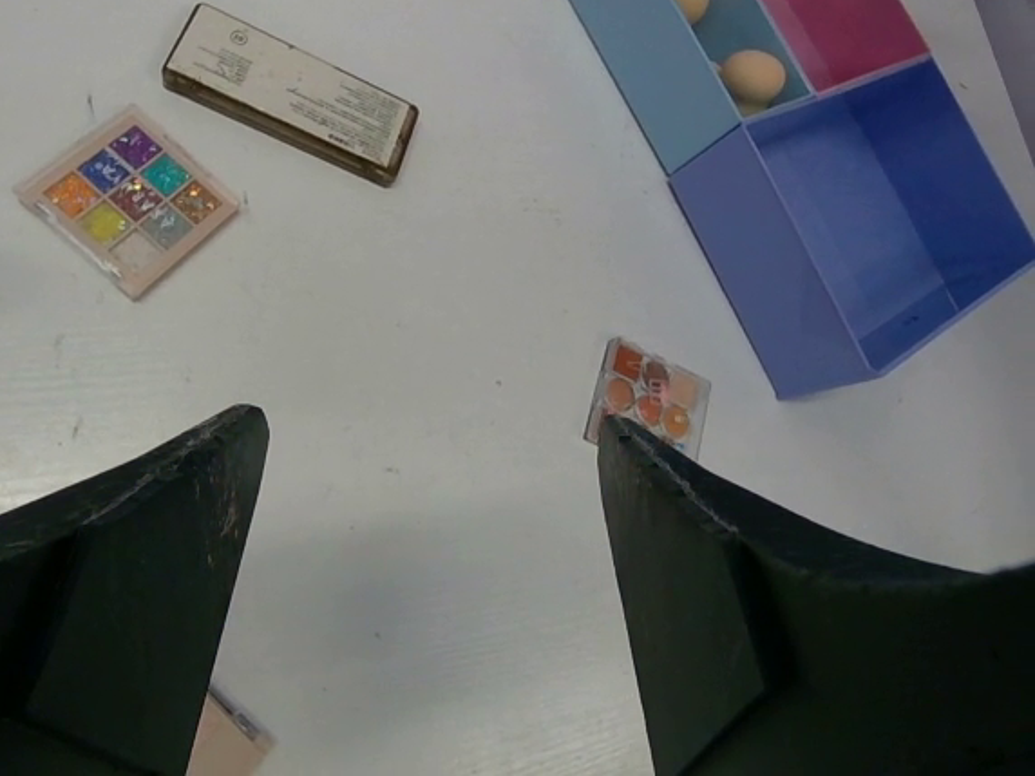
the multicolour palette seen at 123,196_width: 7.1 cm
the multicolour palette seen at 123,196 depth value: 33.4 cm
